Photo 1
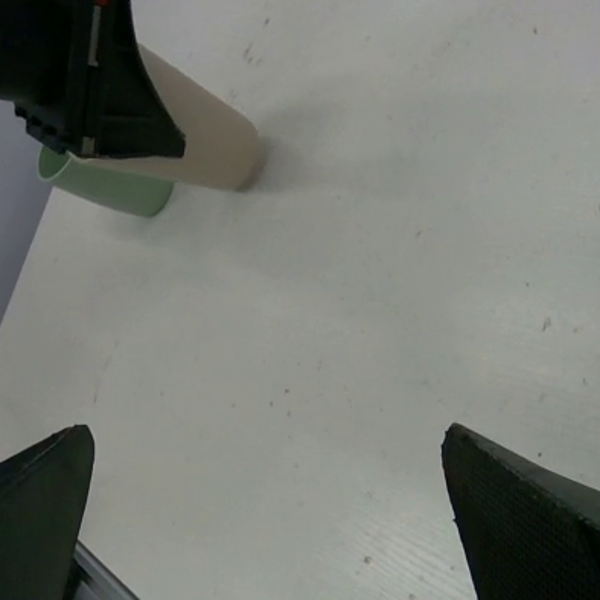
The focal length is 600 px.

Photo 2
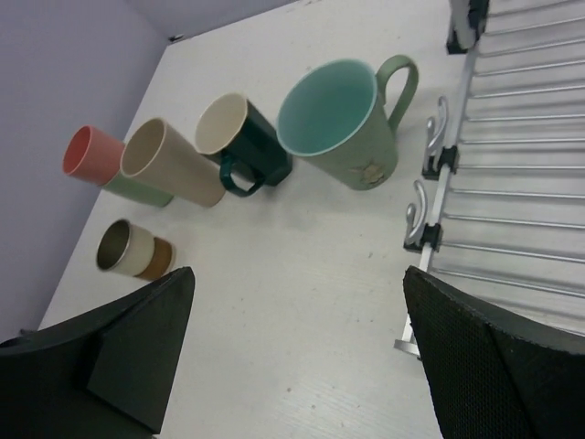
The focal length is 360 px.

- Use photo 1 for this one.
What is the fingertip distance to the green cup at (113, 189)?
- I estimate 431 millimeters.
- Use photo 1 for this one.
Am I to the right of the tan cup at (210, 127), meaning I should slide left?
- yes
